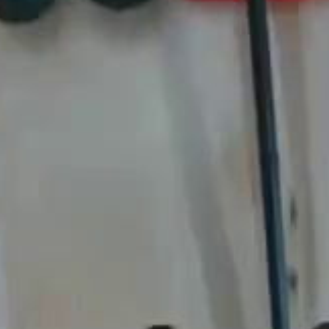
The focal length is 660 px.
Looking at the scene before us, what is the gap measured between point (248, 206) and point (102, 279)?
0.160 ft

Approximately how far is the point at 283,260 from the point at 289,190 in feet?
0.070

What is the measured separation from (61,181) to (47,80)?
0.030m

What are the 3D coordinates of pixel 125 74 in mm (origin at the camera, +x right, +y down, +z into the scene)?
(-11, -26, 197)

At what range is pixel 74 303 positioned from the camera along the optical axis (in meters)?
0.194

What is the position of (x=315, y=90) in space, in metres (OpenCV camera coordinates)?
(0.045, -0.022, 0.197)

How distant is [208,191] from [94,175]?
0.112ft

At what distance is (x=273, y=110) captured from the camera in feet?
0.646

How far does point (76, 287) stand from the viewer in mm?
194

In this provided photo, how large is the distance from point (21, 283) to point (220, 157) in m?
0.070

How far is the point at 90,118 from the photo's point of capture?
0.196m

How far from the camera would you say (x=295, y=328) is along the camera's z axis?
0.194 meters

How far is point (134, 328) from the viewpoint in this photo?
0.194 m

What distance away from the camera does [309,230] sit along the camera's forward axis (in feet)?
0.641

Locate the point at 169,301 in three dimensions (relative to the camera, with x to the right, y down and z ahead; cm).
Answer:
(0.2, 4.1, 19.4)

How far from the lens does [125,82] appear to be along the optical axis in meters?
0.197

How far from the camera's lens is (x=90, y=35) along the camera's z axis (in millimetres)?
197
